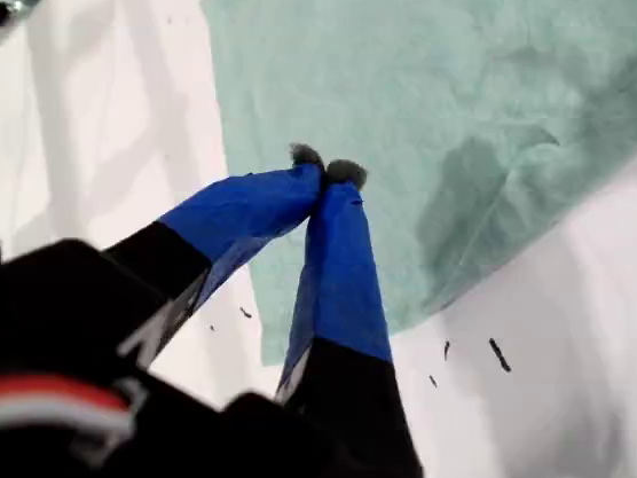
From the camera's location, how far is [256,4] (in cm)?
41.8

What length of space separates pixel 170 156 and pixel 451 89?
25.8 centimetres

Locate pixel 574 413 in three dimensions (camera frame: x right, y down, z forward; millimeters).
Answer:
(122, 83, 272)

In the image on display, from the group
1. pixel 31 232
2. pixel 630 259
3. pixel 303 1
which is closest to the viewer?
pixel 630 259

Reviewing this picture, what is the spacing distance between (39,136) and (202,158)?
25.4cm

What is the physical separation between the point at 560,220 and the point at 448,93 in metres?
0.096

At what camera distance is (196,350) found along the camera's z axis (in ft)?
1.475

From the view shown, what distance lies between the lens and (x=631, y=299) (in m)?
0.260

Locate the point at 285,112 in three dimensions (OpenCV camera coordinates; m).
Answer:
(-0.023, -0.090, 0.399)

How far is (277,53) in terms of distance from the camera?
40.5 cm

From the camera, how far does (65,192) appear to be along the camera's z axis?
56.5cm

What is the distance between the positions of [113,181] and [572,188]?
15.75 inches

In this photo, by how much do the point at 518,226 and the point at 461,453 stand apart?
0.126 m

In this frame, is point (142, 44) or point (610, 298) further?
point (142, 44)

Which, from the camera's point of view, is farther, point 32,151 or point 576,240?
point 32,151

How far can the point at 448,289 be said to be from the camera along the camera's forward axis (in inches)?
12.45

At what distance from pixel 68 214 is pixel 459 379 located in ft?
1.387

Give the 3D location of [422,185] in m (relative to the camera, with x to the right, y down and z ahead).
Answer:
(0.061, -0.032, 0.329)

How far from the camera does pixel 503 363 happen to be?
29.5cm

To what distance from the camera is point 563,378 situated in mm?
277

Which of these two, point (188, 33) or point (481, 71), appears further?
point (188, 33)

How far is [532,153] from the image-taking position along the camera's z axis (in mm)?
289

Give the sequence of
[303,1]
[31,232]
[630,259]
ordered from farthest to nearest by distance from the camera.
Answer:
[31,232], [303,1], [630,259]
